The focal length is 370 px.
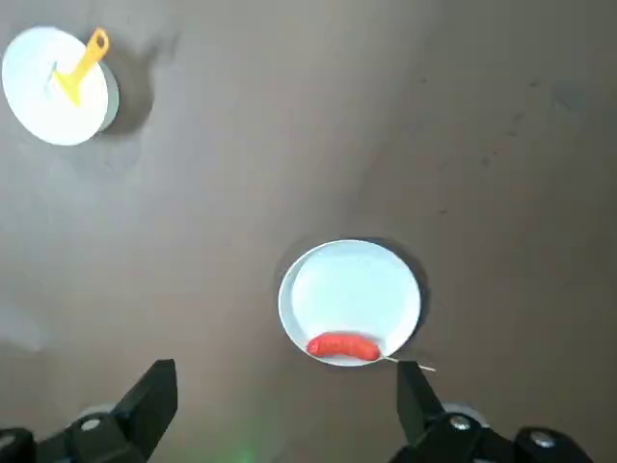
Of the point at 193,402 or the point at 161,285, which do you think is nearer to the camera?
the point at 161,285

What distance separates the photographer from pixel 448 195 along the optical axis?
45.5 cm

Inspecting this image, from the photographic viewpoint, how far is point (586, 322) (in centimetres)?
48.7

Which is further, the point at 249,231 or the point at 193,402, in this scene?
the point at 193,402

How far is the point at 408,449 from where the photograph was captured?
0.263 ft

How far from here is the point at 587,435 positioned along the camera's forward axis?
1.753 feet

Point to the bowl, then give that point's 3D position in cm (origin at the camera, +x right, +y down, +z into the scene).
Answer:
(48, 97), at (-31.2, -16.2, 44.2)

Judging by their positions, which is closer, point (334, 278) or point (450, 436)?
point (450, 436)

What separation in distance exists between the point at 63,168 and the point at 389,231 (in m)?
0.430

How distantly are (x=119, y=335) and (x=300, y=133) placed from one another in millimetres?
394

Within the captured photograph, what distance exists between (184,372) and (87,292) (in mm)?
182

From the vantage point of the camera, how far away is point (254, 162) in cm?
46.1

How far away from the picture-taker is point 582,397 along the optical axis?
0.519 metres

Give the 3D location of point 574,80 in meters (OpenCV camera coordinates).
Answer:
(0.292, -0.169, 0.409)

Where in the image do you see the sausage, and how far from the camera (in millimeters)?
[343,346], 495 millimeters

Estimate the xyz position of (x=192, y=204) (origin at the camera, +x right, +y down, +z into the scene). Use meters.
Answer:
(-0.152, -0.036, 0.482)

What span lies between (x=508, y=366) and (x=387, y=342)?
174 mm

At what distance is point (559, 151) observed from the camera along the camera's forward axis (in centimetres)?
43.1

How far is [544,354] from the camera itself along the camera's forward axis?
50.5 cm

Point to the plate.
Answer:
[351, 288]
